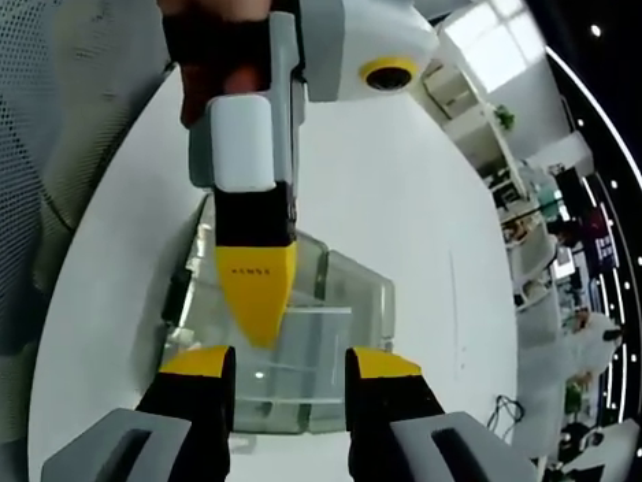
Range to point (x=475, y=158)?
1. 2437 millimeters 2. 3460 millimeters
2.
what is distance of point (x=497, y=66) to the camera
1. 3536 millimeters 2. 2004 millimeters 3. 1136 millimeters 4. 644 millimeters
1.
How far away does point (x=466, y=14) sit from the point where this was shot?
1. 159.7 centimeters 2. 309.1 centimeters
2.
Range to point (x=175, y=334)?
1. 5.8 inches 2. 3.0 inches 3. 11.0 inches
1.
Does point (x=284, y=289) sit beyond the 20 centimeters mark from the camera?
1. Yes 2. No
2.
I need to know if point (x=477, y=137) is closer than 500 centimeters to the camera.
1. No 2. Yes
2.
